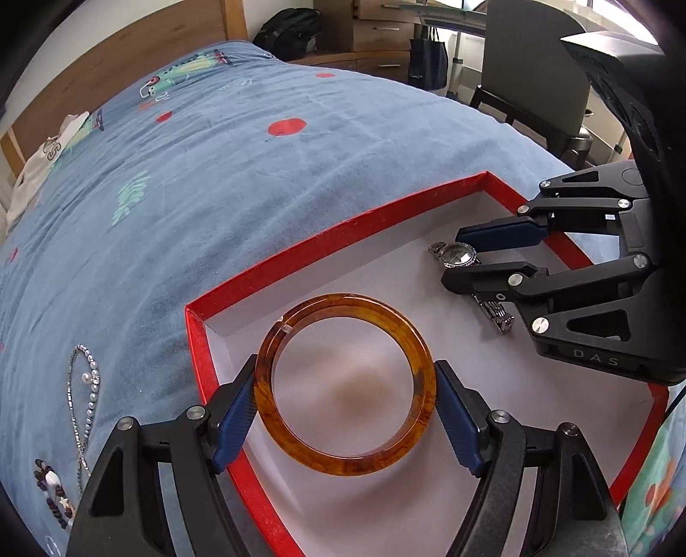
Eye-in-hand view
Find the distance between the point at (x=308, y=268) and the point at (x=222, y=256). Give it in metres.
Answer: 0.064
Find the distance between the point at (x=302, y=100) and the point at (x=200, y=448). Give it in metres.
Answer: 0.408
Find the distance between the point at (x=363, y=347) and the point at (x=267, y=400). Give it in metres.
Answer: 0.054
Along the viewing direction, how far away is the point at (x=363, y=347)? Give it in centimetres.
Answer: 12.6
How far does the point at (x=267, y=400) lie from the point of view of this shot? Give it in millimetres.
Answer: 91
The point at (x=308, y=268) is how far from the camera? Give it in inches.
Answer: 5.2
